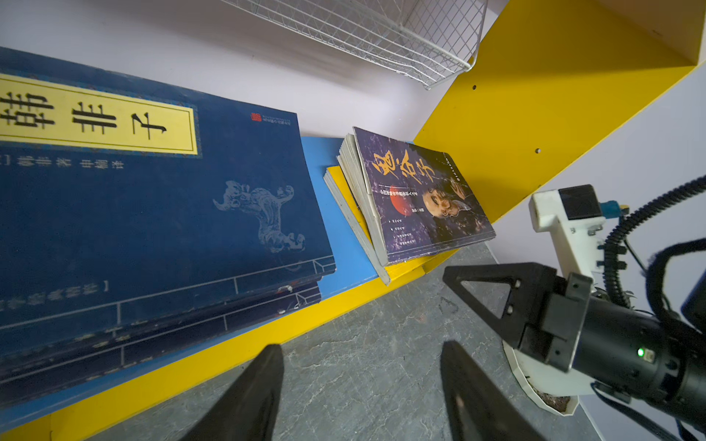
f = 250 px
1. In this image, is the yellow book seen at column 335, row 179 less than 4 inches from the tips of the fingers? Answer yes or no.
no
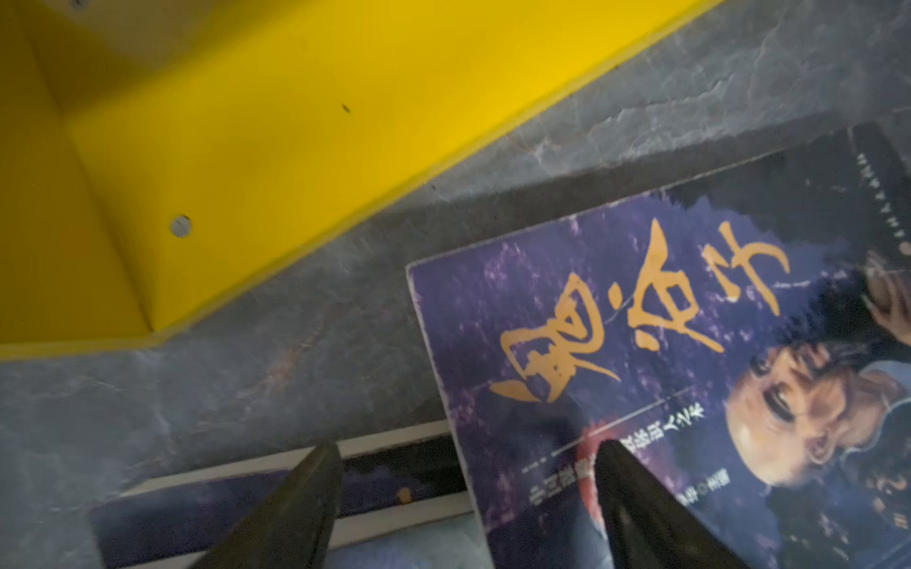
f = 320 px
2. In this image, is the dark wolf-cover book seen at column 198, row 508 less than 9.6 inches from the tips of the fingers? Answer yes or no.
yes
